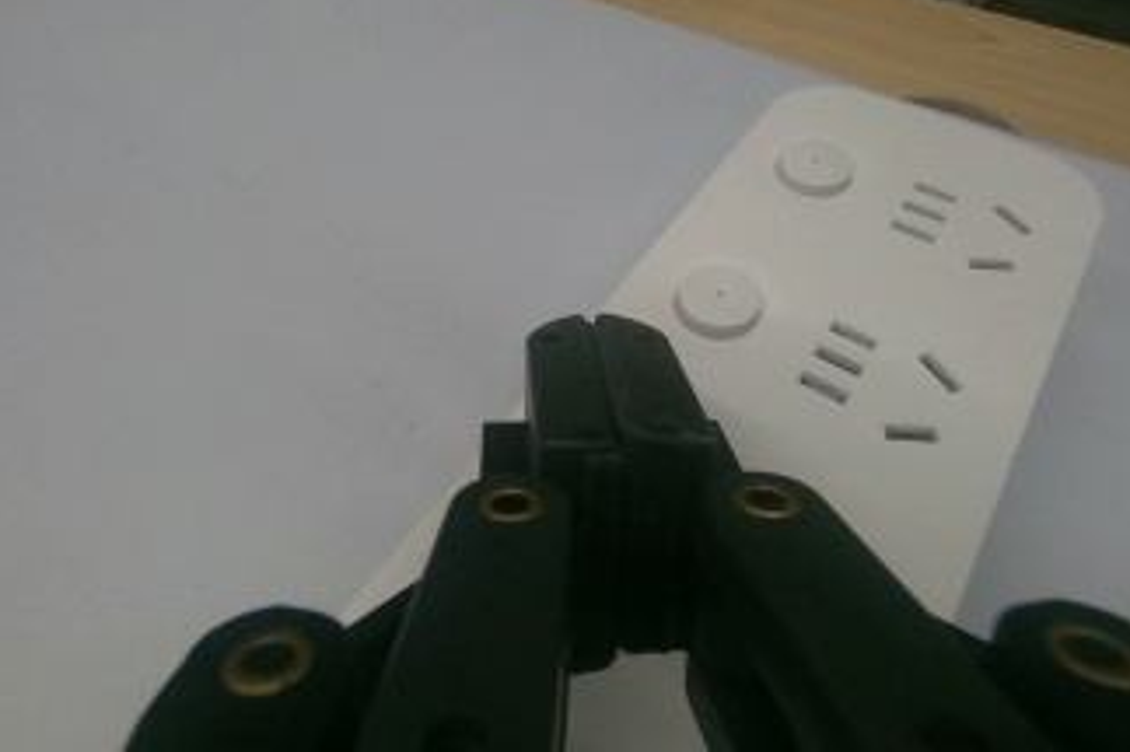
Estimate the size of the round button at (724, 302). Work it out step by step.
Actual span ~ 1.4 cm
Edges: (676, 302), (760, 302)
Apparent span = 760 - 676 = 84 px
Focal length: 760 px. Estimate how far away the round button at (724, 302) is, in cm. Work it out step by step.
Distance from the camera = focal length * actual span / apparent span = 760 * 1.4 / 84 = 12.7 cm
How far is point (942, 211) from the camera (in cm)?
14.4
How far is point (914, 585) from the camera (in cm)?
10.1
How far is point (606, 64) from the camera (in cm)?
23.2
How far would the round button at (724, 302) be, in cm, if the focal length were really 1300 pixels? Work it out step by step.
Distance from the camera = focal length * actual span / apparent span = 1300 * 1.4 / 84 = 21.7 cm
